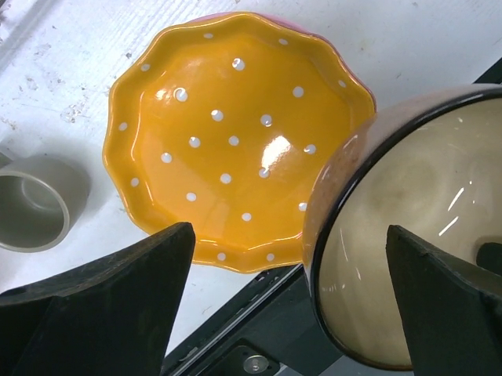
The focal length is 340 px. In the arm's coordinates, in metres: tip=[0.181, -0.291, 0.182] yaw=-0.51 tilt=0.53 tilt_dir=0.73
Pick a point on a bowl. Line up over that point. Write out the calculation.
Bowl: at (472, 166)
Where the gripper would land: (289, 230)
Gap right in the picture ~ 0.092 m
Gap up in the picture ~ 0.022 m
Picture right, in the arm's axes = (cos(yaw), sin(yaw)) = (cos(-0.51), sin(-0.51)) = (0.873, -0.488)
Picture up, in the arm's axes = (-sin(yaw), cos(yaw)) = (0.488, 0.873)
Move = gap right * picture right + gap up * picture up = 0.092 * (0.873, -0.488) + 0.022 * (0.488, 0.873) = (0.091, -0.026) m
Goal = tip + move = (0.181, -0.291) + (0.091, -0.026) = (0.272, -0.317) m
Length of the move = sqrt(0.091**2 + (-0.026)**2) = 0.095 m
Lined up to begin with (within 0.02 m)? 0.095 >= 0.02, so no
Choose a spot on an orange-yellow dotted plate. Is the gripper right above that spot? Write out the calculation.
Orange-yellow dotted plate: at (239, 101)
Where the gripper would land: (289, 230)
Gap right in the picture ~ -0.017 m
Gap up in the picture ~ 0.041 m
Picture right, in the arm's axes = (cos(yaw), sin(yaw)) = (cos(-0.51), sin(-0.51)) = (0.873, -0.488)
Picture up, in the arm's axes = (-sin(yaw), cos(yaw)) = (0.488, 0.873)
Move = gap right * picture right + gap up * picture up = -0.017 * (0.873, -0.488) + 0.041 * (0.488, 0.873) = (0.005, 0.044) m
Goal = tip + move = (0.181, -0.291) + (0.005, 0.044) = (0.186, -0.247) m
Length of the move = sqrt(0.005**2 + 0.044**2) = 0.044 m
Lined up (within 0.02 m)? 0.044 >= 0.02, so no
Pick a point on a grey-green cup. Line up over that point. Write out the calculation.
Grey-green cup: at (29, 196)
Where the gripper would land: (289, 230)
Gap right in the picture ~ -0.196 m
Gap up in the picture ~ -0.037 m (measured in the arm's xy plane; from this camera angle, the point appears above the landing spot)
Picture right, in the arm's axes = (cos(yaw), sin(yaw)) = (cos(-0.51), sin(-0.51)) = (0.873, -0.488)
Picture up, in the arm's axes = (-sin(yaw), cos(yaw)) = (0.488, 0.873)
Move = gap right * picture right + gap up * picture up = -0.196 * (0.873, -0.488) + (-0.037) * (0.488, 0.873) = (-0.189, 0.063) m
Goal = tip + move = (0.181, -0.291) + (-0.189, 0.063) = (-0.008, -0.228) m
Length of the move = sqrt((-0.189)**2 + 0.063**2) = 0.199 m
Lined up to begin with (within 0.02 m)? 0.199 >= 0.02, so no
